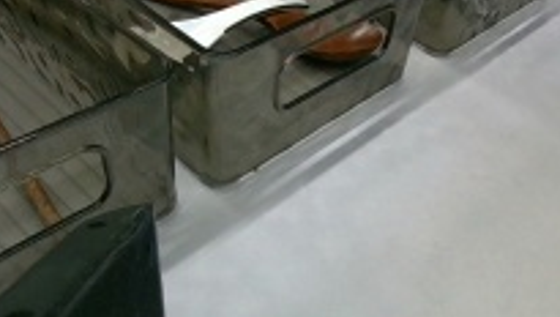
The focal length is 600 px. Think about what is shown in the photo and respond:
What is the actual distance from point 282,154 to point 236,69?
0.246 feet

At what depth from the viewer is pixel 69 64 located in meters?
0.297

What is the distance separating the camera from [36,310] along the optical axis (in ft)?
0.221

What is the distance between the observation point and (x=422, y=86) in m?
0.359

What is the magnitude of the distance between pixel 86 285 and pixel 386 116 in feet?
0.909

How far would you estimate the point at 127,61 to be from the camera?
0.255m

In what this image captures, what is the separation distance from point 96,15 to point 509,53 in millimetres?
267

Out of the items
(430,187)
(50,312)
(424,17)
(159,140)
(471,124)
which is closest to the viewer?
(50,312)

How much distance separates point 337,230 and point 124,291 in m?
0.197

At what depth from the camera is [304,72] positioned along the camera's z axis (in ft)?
1.143

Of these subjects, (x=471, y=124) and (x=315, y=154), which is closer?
(x=315, y=154)

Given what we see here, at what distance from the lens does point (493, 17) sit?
0.402 m

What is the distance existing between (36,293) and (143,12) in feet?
0.628

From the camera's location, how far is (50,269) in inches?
3.06

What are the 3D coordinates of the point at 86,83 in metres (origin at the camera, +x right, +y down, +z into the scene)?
(-0.091, -0.035, 0.293)

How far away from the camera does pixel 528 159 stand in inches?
12.51

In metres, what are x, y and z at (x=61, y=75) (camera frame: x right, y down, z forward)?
(-0.108, -0.041, 0.310)

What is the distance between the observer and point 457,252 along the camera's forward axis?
0.881 ft

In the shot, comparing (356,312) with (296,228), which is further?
(296,228)

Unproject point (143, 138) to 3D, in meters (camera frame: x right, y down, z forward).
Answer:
(-0.051, -0.007, 0.230)

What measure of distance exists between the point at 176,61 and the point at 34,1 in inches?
4.00

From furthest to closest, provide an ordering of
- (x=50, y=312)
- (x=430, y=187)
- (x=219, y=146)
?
(x=430, y=187) > (x=219, y=146) > (x=50, y=312)

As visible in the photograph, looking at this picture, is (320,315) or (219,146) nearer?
(320,315)
